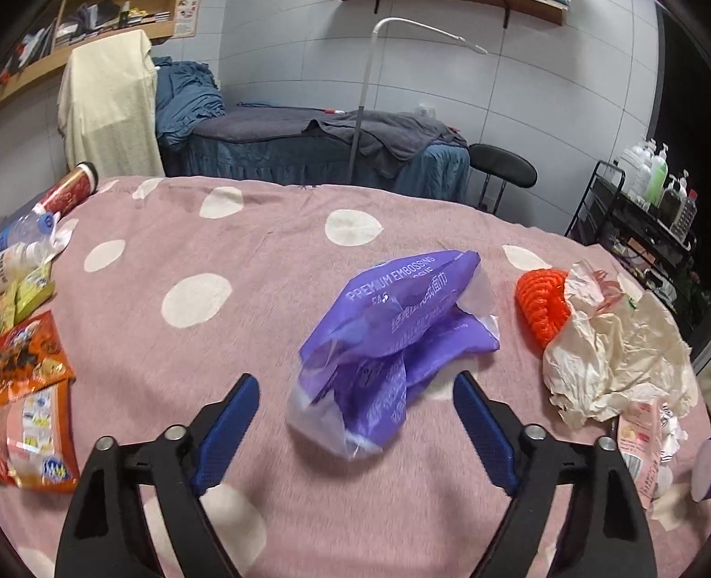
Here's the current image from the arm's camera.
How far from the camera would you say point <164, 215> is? 32.8 cm.
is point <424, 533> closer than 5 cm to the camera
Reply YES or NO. NO
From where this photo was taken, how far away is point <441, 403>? Depth: 16.2 cm.
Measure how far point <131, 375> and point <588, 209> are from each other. Estimated: 133.6 cm.
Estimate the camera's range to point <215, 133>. The depth is 103.7 cm.
